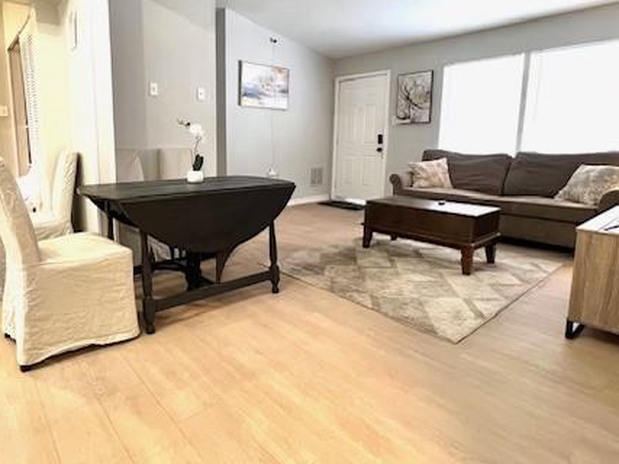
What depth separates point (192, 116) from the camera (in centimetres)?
315

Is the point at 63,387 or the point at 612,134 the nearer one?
the point at 63,387

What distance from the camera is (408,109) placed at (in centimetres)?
539

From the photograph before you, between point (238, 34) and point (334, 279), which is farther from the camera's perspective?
point (238, 34)

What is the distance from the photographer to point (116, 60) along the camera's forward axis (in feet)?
8.49

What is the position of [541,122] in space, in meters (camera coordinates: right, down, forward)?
(2.53, -1.27, 4.61)

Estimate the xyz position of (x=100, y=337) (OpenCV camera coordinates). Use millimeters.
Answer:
(-995, 493, 1682)

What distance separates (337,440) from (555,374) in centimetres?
107

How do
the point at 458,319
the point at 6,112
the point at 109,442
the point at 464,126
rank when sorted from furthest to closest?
the point at 464,126, the point at 6,112, the point at 458,319, the point at 109,442

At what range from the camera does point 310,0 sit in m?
4.10

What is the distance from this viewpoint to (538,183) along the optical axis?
424cm

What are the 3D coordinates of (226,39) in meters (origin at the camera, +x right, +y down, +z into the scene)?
(-1.06, -2.43, 4.40)

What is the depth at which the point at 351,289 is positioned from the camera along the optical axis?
8.52 feet

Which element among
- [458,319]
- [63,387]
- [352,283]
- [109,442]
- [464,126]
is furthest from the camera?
[464,126]

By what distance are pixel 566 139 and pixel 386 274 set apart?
3.00 metres

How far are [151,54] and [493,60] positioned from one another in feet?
13.2

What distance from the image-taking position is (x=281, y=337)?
195cm

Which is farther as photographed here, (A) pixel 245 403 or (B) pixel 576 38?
(B) pixel 576 38

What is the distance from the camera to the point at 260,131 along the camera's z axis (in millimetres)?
5114

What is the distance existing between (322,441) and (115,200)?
1.29m

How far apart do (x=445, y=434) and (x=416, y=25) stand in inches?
181

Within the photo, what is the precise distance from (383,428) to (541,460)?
0.46 meters

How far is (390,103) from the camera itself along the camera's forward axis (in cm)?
556
